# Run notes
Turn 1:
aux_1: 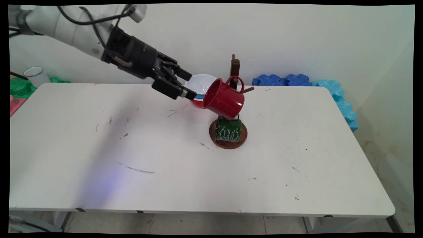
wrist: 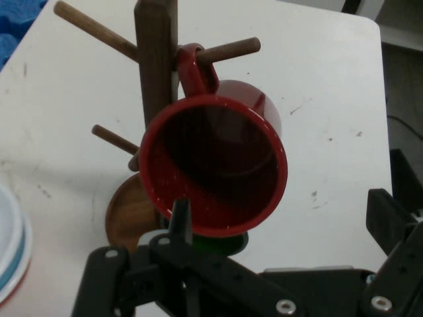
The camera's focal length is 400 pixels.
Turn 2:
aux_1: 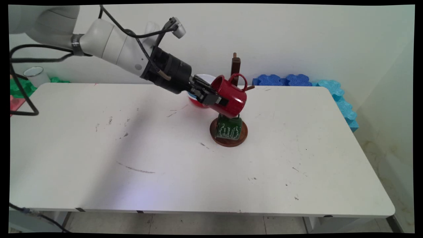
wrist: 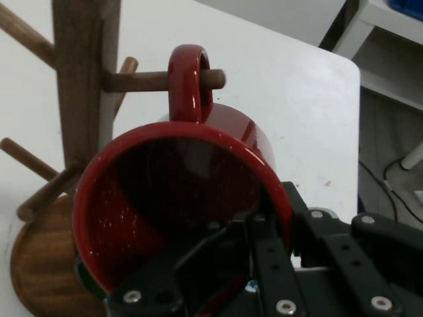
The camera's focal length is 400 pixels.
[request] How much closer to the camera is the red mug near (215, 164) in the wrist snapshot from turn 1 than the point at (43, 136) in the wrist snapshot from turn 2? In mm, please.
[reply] 110 millimetres
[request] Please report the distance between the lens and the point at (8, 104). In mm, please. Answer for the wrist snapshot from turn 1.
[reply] 543 millimetres
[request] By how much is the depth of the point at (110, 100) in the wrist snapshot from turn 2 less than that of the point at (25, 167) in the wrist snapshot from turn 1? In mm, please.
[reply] 324 millimetres
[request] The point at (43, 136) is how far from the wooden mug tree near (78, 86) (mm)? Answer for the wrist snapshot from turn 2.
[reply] 323 millimetres
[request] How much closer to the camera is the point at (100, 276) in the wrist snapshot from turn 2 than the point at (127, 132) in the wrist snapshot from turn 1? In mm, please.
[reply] 365 millimetres
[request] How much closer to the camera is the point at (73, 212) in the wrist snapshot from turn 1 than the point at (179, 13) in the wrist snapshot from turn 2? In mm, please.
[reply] 163 millimetres
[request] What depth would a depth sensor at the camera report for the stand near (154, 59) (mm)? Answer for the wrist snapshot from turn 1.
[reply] 230 millimetres
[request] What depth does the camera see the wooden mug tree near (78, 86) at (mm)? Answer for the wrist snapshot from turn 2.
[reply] 158 millimetres
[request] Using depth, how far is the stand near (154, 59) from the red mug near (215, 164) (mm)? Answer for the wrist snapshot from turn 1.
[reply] 132 millimetres
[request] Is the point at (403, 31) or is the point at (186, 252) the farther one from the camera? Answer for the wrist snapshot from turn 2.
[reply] the point at (403, 31)
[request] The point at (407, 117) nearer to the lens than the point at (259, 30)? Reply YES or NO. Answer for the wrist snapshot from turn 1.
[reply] NO
